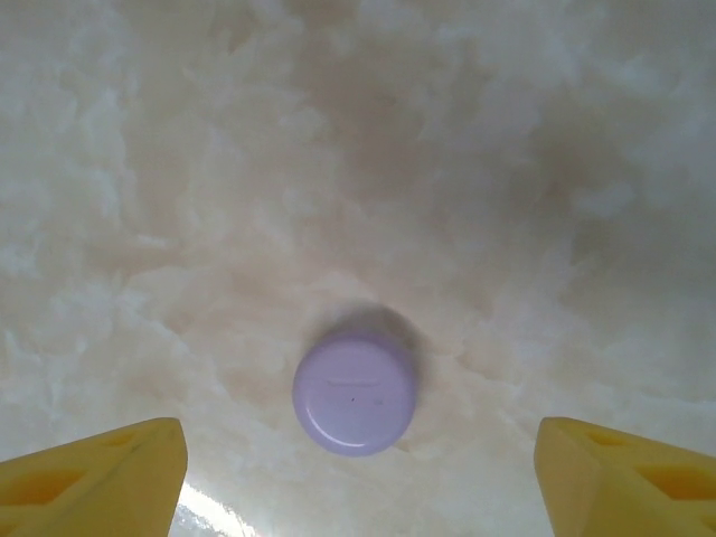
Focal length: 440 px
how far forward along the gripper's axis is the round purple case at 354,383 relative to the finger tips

That'd be 65 mm.

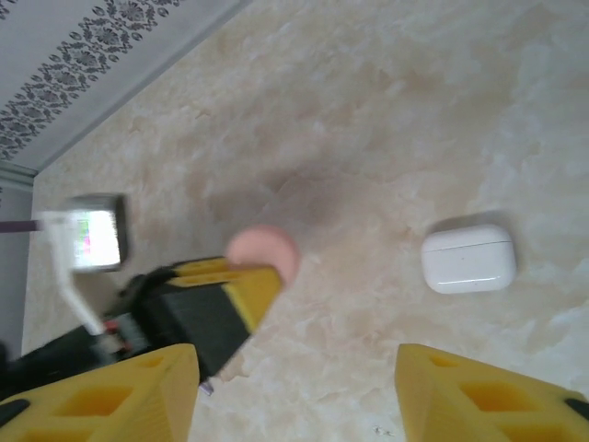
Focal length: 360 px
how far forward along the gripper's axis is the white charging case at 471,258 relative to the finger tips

That'd be 140 mm.

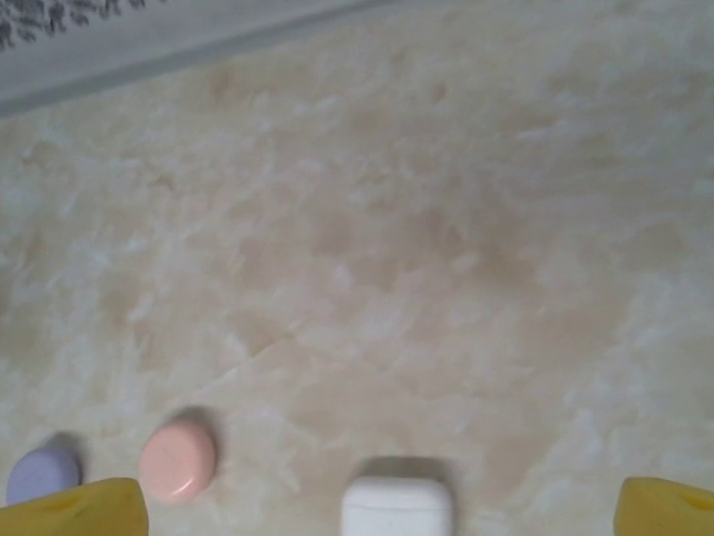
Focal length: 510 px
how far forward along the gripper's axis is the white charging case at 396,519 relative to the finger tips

That'd be 124 mm.

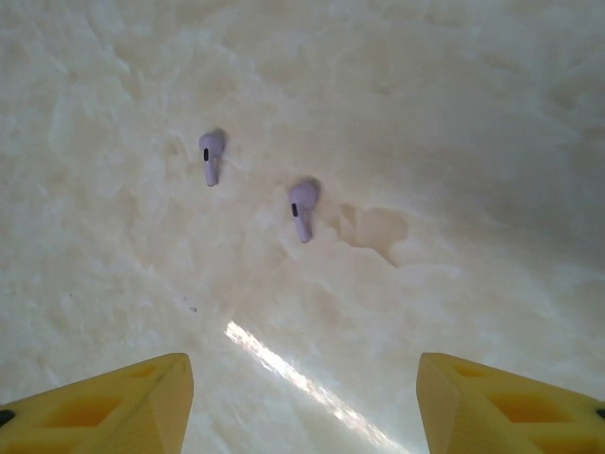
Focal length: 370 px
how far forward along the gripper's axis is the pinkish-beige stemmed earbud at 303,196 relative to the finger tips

That'd be 131 mm.

